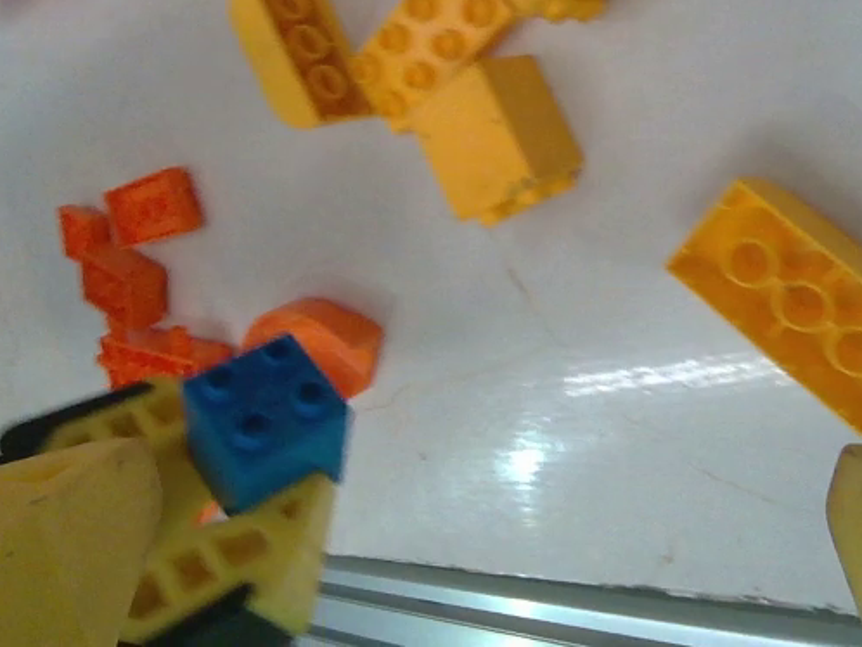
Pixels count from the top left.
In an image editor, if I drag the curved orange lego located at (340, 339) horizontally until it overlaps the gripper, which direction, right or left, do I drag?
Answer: right
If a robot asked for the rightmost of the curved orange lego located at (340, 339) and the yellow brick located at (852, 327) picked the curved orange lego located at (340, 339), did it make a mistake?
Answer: yes
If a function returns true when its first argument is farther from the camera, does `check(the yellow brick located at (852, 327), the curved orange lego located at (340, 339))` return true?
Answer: no
